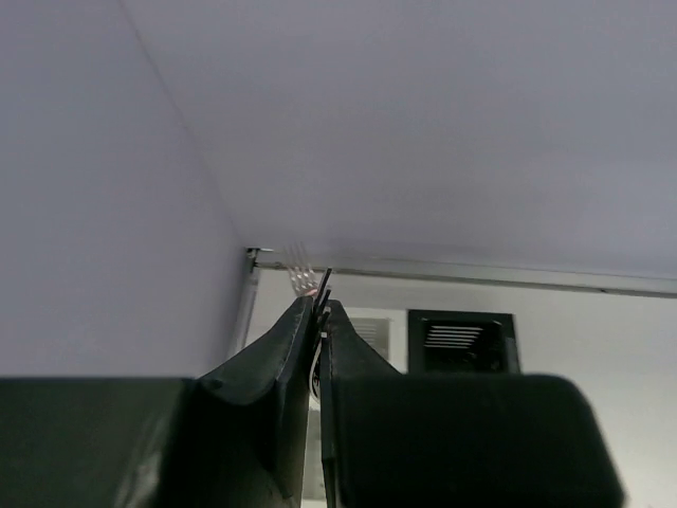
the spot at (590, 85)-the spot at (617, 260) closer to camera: the spot at (590, 85)
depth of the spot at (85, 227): 30 centimetres
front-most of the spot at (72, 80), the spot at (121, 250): the spot at (72, 80)
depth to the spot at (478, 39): 32 centimetres
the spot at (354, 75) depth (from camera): 36 centimetres
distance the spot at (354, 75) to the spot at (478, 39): 10 centimetres
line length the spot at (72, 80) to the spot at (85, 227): 10 centimetres
